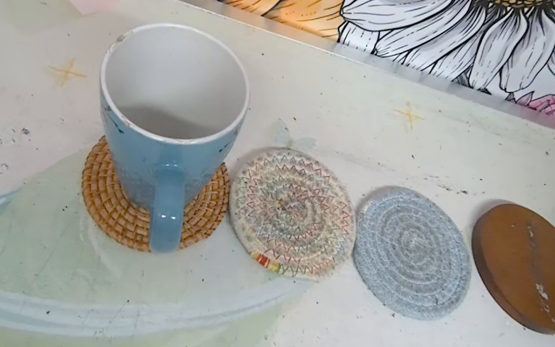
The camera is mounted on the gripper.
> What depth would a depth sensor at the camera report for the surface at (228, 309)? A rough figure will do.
about 294 millimetres
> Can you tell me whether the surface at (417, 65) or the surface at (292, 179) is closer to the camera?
the surface at (292, 179)
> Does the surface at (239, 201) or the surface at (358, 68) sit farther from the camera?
the surface at (358, 68)
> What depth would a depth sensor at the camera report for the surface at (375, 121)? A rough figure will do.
about 433 millimetres
